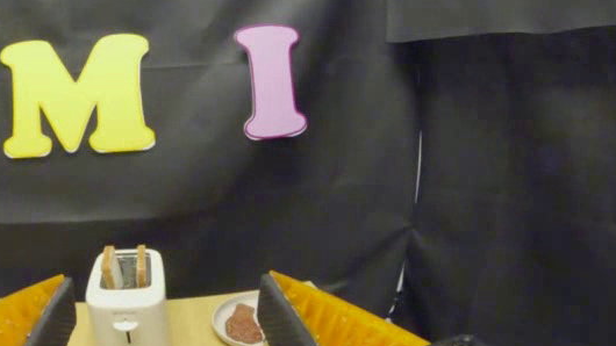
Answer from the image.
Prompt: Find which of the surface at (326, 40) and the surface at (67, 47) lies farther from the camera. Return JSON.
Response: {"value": "surface at (326, 40)"}

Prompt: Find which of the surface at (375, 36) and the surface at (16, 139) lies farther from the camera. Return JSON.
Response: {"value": "surface at (375, 36)"}

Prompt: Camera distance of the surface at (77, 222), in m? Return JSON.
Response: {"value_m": 0.735}

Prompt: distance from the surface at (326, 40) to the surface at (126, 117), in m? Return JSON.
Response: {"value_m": 0.591}

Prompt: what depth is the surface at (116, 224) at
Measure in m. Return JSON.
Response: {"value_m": 0.783}

